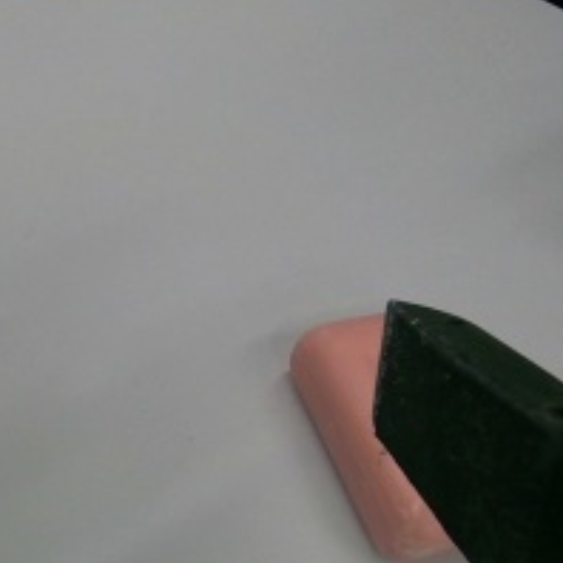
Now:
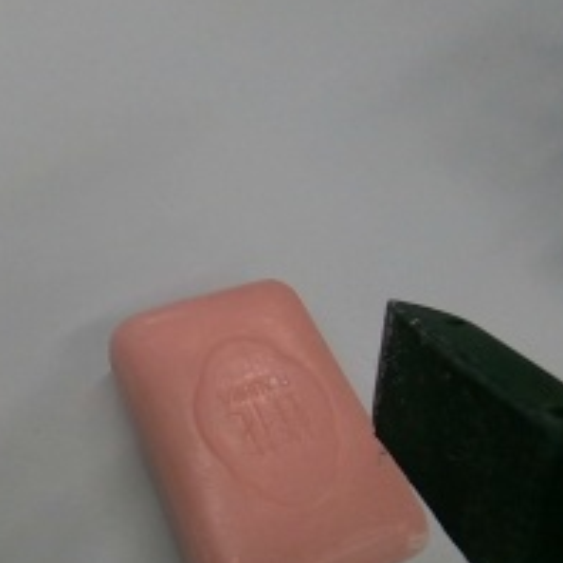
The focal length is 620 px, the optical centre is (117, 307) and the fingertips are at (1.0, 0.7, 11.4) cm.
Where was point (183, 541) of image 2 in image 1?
[366, 493]
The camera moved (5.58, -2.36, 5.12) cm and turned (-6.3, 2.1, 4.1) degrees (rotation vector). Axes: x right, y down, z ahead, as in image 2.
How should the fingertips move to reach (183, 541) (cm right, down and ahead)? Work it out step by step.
Match in image 1: (366, 493)
Lens distortion: small
Without the rotation = (366, 493) rotated by (6.3, -2.1, -4.1) degrees = (344, 402)
Parallax in x = 344 - 183 = 161 px
Pixels from centre = 344 - 117 = 227 px
Depth = (focal length · move right - pixels from centre · move ahead) / parallax = (620 · 5.58 - 227 · 5.12) / 161 = (3459.6 - 1162.24) / 161 = 2297.36 / 161 = 14.3 cm
Right of the camera = (x - centre x) · depth / focal length = (183 - 117) · 14.3 / 620 = 1.5 cm
Down from the camera = (y - centre y) · depth / focal length = (541 - 307) · 14.3 / 620 = 5.4 cm
From the fingertips = (right, down, depth) - fingertips = (1.5, 5.4, 14.3) - (1.0, 0.7, 11.4) = (0.5, 4.7, 2.9) cm
Is that point where the fingertips would close? no
